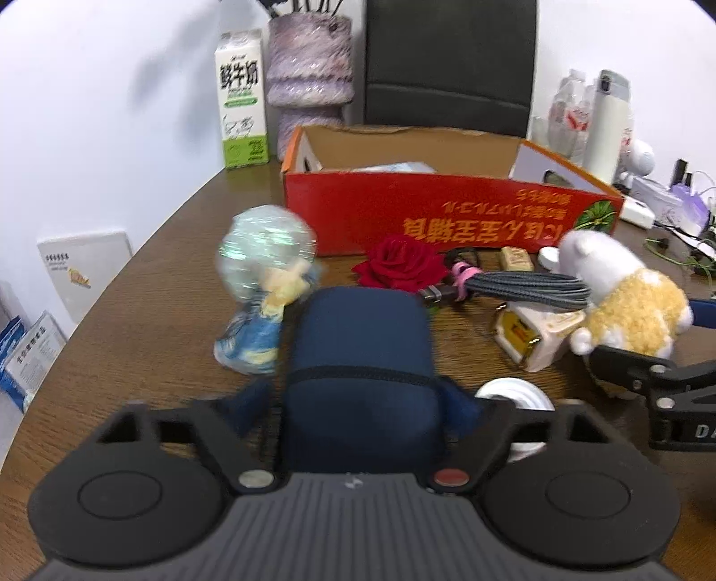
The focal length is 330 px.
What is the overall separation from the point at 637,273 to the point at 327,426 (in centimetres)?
21.0

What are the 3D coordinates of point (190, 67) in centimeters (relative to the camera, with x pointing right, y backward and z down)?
(-31.0, -46.0, -43.8)

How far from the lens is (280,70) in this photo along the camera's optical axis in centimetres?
38.3

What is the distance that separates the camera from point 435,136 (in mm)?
414

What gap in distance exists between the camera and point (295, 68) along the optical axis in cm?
37.5

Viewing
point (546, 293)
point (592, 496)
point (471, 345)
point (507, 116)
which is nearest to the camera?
point (592, 496)

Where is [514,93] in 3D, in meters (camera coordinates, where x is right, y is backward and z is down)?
(0.241, -0.389, -0.311)

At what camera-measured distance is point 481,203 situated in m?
0.239

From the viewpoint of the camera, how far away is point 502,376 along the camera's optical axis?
0.556ft

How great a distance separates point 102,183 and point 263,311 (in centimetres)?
76.1

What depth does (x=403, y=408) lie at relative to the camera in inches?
4.70

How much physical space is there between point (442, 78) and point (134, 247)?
30.61 inches

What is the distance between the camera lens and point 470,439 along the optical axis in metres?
0.075

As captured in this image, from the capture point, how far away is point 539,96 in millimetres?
479

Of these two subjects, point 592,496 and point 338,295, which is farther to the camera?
point 338,295

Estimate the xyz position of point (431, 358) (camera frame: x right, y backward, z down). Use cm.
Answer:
(3.5, -14.7, 2.7)

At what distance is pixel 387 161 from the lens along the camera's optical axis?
1.424ft

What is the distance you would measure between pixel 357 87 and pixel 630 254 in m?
0.478

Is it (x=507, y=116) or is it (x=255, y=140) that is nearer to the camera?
(x=507, y=116)

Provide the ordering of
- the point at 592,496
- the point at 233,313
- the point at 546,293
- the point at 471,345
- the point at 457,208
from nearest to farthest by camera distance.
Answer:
the point at 592,496
the point at 546,293
the point at 471,345
the point at 233,313
the point at 457,208

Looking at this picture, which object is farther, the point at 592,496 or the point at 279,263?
the point at 279,263

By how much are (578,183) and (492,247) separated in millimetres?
174

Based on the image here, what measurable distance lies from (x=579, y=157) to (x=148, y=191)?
87.6cm
